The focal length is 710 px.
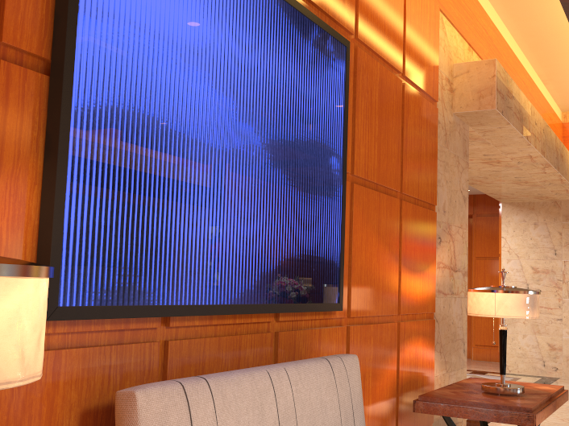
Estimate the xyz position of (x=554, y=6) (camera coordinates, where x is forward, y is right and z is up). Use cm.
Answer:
(725, 275, 211)

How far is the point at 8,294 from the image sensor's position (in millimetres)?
989

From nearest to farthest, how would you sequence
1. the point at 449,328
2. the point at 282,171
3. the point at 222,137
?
1. the point at 222,137
2. the point at 282,171
3. the point at 449,328

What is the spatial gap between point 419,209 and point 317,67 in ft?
5.99

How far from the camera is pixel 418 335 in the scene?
4.96m

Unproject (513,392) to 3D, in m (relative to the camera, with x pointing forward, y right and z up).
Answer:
(4.48, 1.44, -1.13)

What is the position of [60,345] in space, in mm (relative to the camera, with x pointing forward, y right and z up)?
(2151, -672, -400)

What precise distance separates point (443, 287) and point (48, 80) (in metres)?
4.17

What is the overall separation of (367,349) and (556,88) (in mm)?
7387

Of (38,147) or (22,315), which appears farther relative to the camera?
(38,147)

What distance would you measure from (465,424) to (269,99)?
13.6 ft

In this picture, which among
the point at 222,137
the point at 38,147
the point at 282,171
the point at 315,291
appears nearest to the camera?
the point at 38,147

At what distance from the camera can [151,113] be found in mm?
2424

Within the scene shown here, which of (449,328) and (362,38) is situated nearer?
(362,38)

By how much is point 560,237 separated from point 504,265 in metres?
0.97

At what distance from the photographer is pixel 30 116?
2037mm

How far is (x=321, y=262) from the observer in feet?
11.6

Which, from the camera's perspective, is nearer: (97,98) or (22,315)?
(22,315)

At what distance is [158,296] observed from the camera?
2438 millimetres

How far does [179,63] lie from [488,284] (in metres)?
11.4

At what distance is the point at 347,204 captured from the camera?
395 centimetres

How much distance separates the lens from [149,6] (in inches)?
95.3

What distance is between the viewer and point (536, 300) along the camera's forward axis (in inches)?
178
